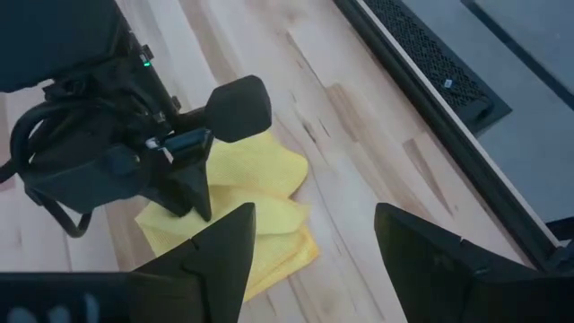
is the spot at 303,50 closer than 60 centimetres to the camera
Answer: Yes.
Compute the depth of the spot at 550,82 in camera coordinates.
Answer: 144.5 centimetres.
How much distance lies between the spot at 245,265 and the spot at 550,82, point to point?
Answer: 194.6 centimetres.
